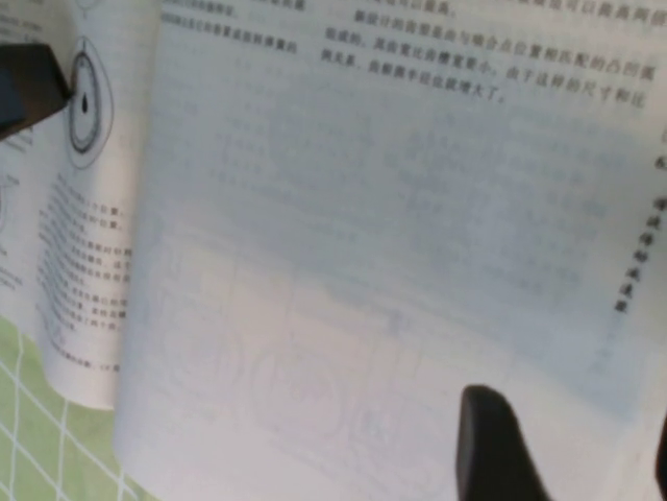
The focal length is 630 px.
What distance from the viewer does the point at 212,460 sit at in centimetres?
20.6

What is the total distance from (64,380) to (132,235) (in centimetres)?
7.0

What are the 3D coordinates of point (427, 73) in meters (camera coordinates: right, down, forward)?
(0.023, -0.044, 0.148)

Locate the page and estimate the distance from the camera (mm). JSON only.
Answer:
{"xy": [366, 261], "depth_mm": 163}

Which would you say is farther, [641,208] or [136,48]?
[136,48]

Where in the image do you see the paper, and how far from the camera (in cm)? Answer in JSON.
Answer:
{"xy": [570, 422], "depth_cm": 14.5}

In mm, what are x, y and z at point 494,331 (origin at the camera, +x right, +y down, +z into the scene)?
(39, 16, 150)

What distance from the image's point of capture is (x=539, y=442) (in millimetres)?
151

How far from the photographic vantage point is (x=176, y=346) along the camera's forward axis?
20.6 cm

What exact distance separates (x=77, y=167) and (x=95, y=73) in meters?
0.034

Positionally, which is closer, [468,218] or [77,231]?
[468,218]

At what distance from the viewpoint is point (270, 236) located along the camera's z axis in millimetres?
177

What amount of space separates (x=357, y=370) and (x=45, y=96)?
15.2 cm

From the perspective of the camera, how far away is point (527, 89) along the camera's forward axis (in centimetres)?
13.7

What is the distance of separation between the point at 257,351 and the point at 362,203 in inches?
2.23

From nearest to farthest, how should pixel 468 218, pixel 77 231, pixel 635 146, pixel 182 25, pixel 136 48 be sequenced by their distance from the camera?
pixel 635 146 → pixel 468 218 → pixel 182 25 → pixel 136 48 → pixel 77 231

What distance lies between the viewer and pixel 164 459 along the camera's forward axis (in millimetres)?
219

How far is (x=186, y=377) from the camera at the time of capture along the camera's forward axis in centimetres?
20.6

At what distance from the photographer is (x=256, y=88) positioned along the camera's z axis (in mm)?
173
